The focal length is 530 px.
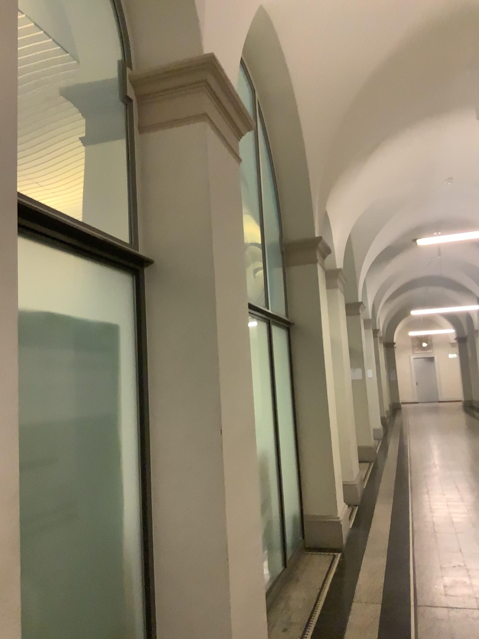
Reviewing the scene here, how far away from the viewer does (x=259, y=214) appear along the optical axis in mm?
4668

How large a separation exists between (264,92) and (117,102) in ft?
9.68

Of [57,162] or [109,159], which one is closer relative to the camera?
[57,162]

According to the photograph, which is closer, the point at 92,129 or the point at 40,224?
the point at 40,224

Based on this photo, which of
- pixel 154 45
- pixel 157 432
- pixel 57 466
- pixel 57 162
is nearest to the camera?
pixel 57 466

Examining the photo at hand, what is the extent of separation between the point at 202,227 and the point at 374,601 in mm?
3022

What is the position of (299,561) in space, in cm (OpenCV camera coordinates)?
(54, 219, 469)

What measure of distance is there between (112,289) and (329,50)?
3616mm

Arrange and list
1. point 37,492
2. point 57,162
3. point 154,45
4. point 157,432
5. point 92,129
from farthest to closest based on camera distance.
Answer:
point 154,45, point 157,432, point 92,129, point 57,162, point 37,492

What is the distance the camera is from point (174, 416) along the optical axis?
229 cm

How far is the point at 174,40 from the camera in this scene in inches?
96.4

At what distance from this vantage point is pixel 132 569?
2.16 metres

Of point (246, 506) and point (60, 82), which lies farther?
point (246, 506)

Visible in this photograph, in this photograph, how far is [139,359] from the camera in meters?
2.34

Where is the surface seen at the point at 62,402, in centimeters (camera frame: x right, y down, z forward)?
(-59, 30, 178)

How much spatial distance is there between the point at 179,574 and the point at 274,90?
4187 mm

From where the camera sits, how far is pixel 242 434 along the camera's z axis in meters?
2.53

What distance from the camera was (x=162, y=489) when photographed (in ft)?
7.46

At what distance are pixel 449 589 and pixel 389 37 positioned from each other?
4618 millimetres

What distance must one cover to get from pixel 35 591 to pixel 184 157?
1775 mm

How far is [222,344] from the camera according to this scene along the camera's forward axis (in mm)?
2285

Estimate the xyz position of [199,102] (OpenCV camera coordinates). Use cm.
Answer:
(-18, -97, 245)

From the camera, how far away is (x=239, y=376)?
252 cm
